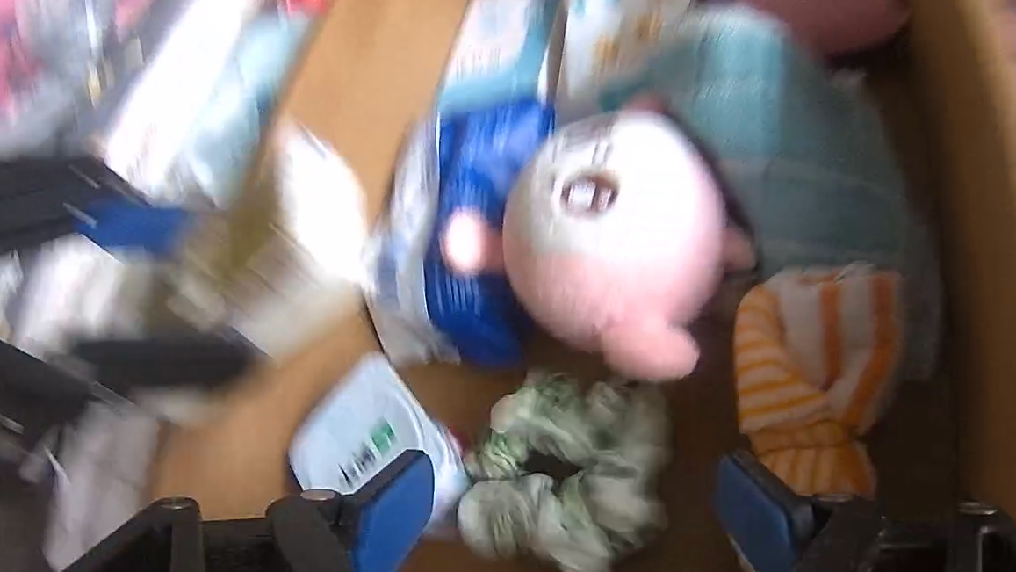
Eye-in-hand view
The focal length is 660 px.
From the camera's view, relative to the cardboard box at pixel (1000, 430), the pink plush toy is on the left.
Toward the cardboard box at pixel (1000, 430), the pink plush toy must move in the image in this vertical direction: down.
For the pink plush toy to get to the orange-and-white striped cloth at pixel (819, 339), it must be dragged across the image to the right.
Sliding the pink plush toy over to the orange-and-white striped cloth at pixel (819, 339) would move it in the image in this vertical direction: down.
